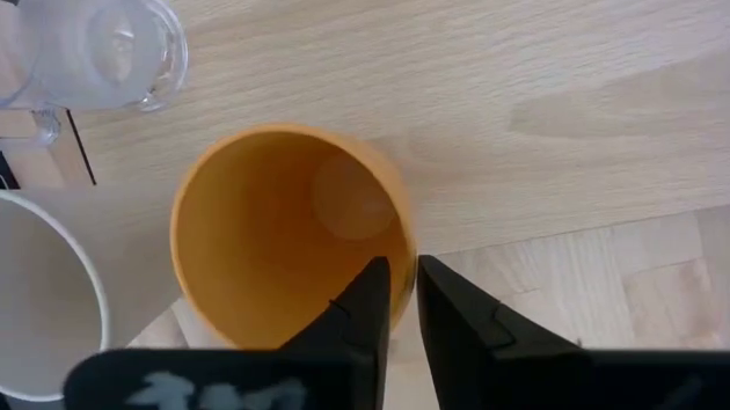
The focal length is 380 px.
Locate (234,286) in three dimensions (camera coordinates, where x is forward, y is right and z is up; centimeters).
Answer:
(13.7, -4.8, -3.0)

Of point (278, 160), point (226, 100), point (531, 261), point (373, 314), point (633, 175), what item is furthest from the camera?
point (531, 261)

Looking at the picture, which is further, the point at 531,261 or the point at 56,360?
the point at 531,261

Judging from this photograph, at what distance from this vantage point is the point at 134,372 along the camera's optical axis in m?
0.035

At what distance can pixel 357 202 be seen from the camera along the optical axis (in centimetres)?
20.5

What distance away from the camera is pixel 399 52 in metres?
0.192

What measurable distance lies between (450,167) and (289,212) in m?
0.087

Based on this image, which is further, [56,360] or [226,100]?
[226,100]

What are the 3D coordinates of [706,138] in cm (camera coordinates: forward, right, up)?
(17.5, 16.1, 3.1)

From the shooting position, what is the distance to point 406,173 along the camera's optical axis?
0.204 metres

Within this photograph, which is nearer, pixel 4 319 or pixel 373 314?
pixel 373 314

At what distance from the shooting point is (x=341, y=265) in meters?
0.183

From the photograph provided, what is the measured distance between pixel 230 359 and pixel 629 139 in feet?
0.684

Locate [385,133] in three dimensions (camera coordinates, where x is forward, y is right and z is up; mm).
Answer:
(202, 11, 38)

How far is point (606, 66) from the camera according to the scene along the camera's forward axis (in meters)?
0.176

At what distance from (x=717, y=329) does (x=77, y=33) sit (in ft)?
1.436

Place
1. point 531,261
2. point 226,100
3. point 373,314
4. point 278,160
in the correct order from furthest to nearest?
1. point 531,261
2. point 226,100
3. point 278,160
4. point 373,314

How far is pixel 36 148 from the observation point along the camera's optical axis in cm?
29.9

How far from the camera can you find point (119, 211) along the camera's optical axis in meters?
0.152

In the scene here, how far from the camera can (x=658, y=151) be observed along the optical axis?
0.180 m

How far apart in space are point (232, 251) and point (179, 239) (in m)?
0.027

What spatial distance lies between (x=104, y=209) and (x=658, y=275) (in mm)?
305

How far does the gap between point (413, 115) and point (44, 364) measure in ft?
0.651
